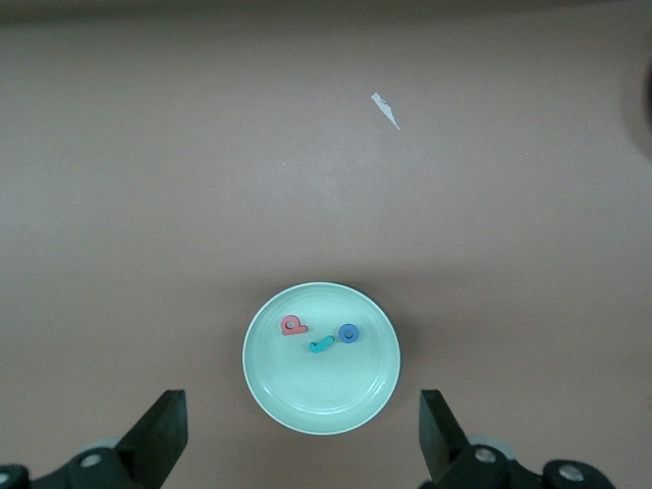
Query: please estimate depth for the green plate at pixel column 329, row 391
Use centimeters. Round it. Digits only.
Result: 52
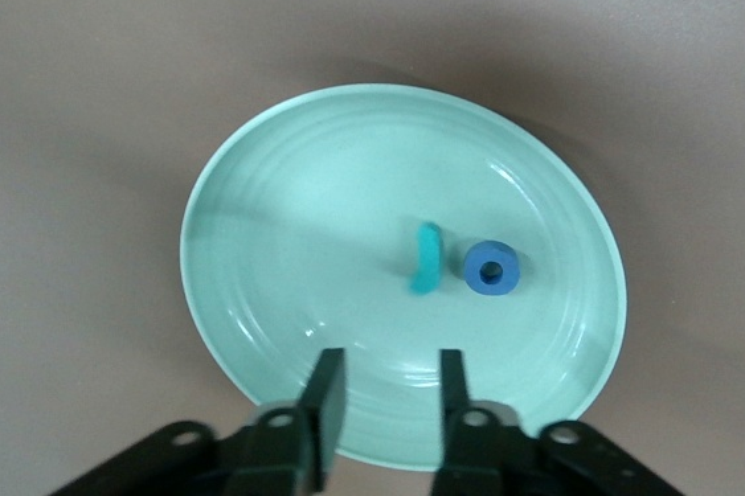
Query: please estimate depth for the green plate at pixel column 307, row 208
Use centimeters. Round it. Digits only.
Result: 24
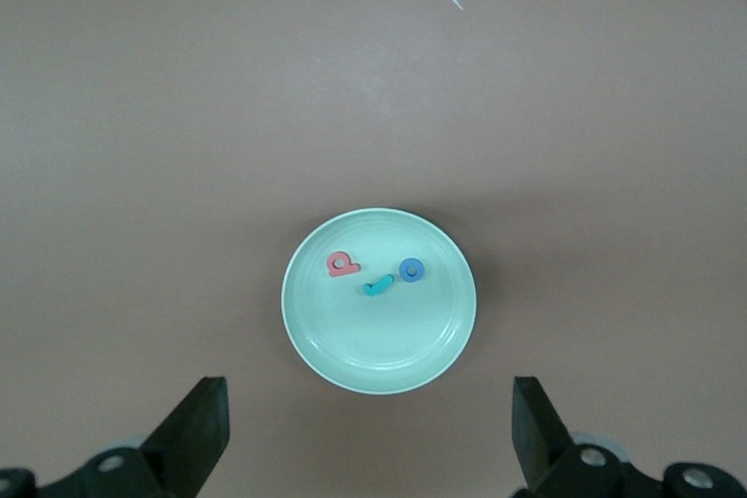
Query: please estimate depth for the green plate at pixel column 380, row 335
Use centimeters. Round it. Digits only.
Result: 52
